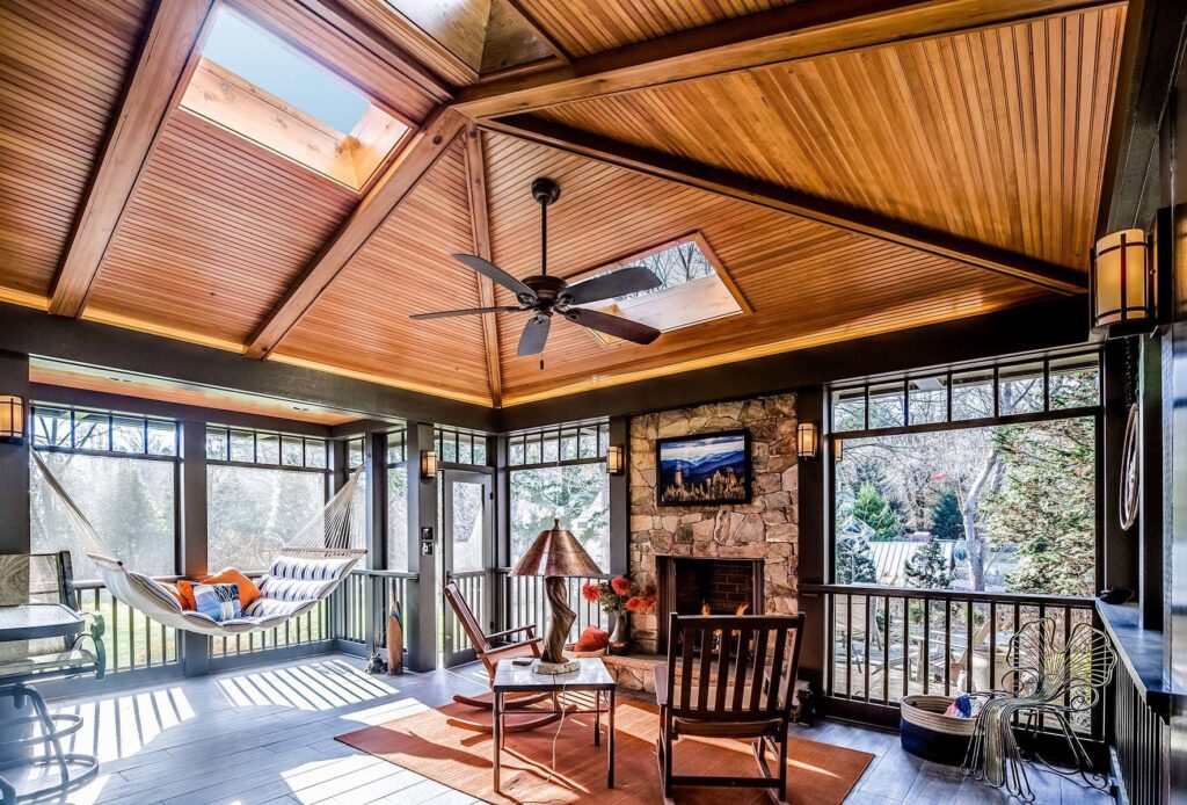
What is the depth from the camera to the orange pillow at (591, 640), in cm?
607.4
